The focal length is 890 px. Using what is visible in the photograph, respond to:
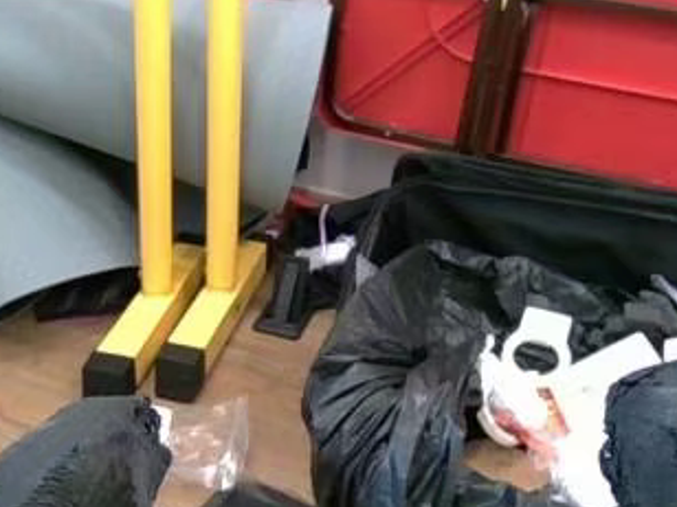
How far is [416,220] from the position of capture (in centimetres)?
96.0

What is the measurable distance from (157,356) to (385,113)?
464mm

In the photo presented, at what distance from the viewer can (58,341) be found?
3.733 feet

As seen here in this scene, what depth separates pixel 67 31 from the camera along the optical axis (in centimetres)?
106.7

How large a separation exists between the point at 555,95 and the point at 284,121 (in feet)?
1.16

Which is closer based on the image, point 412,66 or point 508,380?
point 508,380

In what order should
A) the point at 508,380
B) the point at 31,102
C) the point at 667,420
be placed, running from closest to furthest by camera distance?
the point at 667,420, the point at 508,380, the point at 31,102

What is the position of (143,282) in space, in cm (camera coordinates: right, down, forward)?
(-25.1, 3.7, 113.8)

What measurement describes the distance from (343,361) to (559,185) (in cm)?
33.4

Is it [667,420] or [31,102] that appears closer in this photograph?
[667,420]

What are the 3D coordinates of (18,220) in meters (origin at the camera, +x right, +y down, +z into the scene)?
(-0.395, -0.040, 1.086)

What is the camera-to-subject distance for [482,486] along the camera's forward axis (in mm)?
687

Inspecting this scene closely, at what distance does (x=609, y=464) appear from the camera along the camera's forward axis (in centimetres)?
10.1

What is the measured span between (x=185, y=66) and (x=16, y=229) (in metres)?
0.29

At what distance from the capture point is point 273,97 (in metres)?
1.10

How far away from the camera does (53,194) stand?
1126 mm

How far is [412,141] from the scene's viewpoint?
1.26 metres

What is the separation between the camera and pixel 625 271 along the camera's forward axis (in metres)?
0.95

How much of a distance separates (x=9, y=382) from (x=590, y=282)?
683mm

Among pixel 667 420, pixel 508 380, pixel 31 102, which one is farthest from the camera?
pixel 31 102

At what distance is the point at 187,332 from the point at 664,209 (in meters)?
0.56

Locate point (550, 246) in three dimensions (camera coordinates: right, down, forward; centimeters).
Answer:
(22.1, -0.5, 95.3)

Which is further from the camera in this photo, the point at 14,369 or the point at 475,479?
the point at 14,369
